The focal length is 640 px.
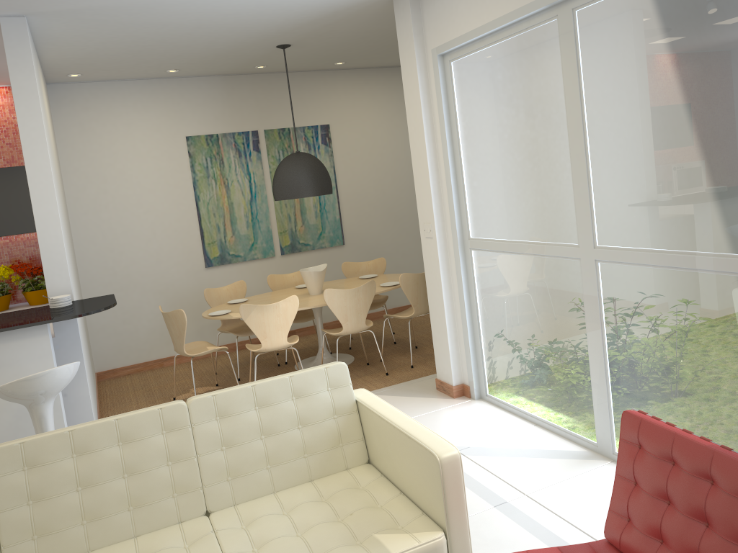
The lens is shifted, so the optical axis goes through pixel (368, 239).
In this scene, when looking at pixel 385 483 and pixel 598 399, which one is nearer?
pixel 385 483

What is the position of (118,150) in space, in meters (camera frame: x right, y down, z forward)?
(-2.71, -0.96, 6.91)

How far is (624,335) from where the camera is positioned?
3.52m

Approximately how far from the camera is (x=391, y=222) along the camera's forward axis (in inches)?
325

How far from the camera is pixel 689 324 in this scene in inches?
123

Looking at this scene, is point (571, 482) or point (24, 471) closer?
point (24, 471)

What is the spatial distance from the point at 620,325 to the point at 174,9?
3698 millimetres

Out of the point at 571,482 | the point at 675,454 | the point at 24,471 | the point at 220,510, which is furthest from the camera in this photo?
the point at 571,482

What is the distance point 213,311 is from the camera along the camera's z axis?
20.2ft

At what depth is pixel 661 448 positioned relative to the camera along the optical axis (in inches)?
88.2

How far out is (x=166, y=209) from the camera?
281 inches

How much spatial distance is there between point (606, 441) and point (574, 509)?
0.63m

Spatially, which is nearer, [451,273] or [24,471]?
[24,471]

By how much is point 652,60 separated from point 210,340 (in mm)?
5733

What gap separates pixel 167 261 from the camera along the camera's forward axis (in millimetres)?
7152

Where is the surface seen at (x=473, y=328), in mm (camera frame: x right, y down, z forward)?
(811, 695, 4933)

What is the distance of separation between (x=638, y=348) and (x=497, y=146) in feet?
5.28

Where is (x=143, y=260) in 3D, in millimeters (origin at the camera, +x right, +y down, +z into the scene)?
(-2489, 237, 7050)

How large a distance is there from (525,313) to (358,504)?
2.04 meters

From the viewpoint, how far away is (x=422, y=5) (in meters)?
4.80

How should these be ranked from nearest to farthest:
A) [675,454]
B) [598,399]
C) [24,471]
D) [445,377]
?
[675,454]
[24,471]
[598,399]
[445,377]

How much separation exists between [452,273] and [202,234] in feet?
11.3

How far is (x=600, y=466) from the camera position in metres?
3.68
